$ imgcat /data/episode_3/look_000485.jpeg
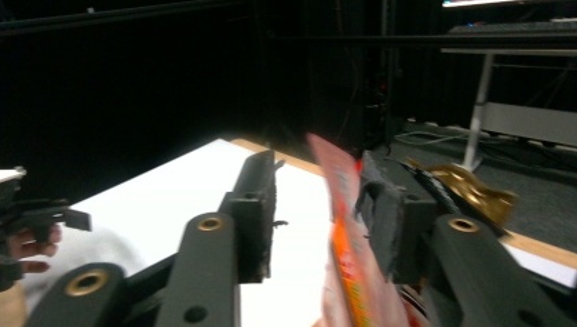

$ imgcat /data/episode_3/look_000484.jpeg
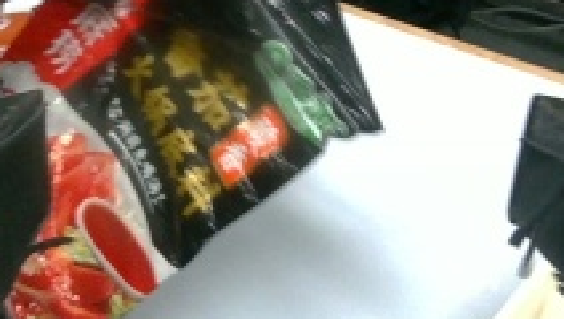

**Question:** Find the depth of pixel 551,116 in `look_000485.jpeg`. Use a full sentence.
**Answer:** The photo places pixel 551,116 in `look_000485.jpeg` at a depth of 1.37 m.

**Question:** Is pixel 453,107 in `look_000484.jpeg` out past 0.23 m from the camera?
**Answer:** Yep.

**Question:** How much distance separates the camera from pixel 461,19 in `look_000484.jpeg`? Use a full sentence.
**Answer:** The z-distance from the camera to pixel 461,19 in `look_000484.jpeg` is 1.89 m.

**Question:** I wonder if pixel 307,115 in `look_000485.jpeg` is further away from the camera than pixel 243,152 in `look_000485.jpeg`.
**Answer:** Yep.

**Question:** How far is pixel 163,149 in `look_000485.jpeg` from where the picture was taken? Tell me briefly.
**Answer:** The depth of pixel 163,149 in `look_000485.jpeg` is 1.44 m.

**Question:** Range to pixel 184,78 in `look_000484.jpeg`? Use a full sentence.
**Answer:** The photo places pixel 184,78 in `look_000484.jpeg` at a depth of 0.23 m.

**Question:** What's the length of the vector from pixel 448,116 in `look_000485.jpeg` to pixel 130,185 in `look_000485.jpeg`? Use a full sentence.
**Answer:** distance from pixel 448,116 in `look_000485.jpeg` to pixel 130,185 in `look_000485.jpeg` is roughly 2.11 m

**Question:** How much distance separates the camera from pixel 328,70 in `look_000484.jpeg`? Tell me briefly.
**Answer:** From the lens, pixel 328,70 in `look_000484.jpeg` is about 0.21 m away.

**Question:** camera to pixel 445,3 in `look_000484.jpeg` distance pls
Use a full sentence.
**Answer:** The z-distance from the camera to pixel 445,3 in `look_000484.jpeg` is 1.90 m.

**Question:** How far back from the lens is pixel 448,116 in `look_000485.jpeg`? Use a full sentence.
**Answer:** From where the picture was taken, pixel 448,116 in `look_000485.jpeg` is about 2.12 m away.

